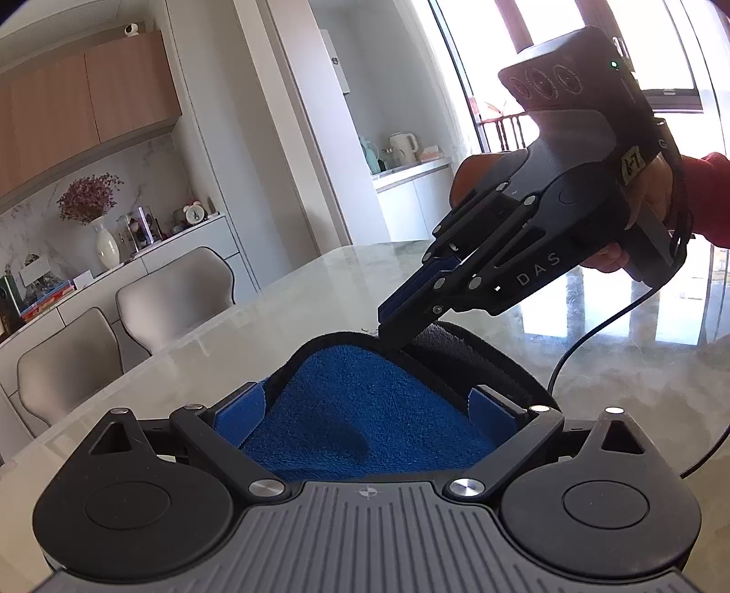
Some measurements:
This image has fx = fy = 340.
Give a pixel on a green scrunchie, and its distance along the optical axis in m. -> I don't see the green scrunchie anywhere in the frame.
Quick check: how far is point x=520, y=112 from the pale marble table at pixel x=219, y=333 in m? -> It comes to 2.26 metres.
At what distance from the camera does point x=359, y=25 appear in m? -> The depth is 1.93 metres.
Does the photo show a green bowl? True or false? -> False
